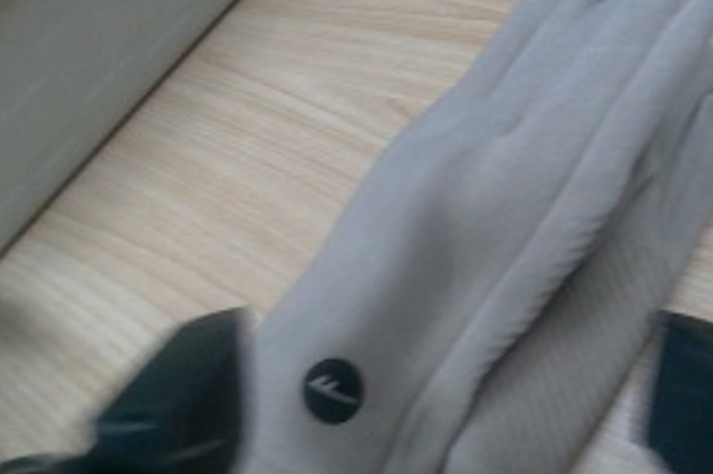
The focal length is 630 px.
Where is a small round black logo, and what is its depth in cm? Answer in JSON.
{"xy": [332, 392], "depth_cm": 14.5}
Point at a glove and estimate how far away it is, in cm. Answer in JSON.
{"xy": [495, 308], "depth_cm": 15.6}
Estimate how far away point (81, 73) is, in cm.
26.3
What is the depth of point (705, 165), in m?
0.179
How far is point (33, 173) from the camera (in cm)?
26.1
